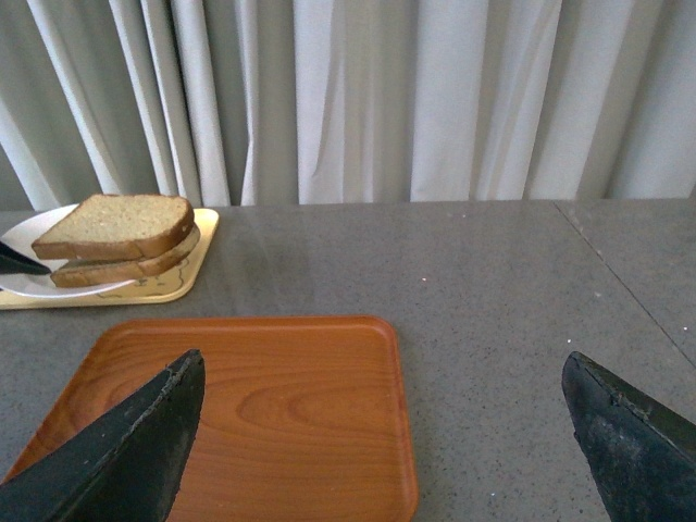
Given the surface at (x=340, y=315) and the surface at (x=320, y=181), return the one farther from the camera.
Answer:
The surface at (x=320, y=181).
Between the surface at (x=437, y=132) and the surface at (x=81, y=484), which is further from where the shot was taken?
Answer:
The surface at (x=437, y=132).
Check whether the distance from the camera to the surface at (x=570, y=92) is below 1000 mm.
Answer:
Yes.
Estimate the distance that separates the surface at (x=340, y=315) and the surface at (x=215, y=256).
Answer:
Roughly 223 mm.
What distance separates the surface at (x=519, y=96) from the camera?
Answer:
Roughly 598 mm.
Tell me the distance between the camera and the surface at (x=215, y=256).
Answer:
Roughly 591 mm.
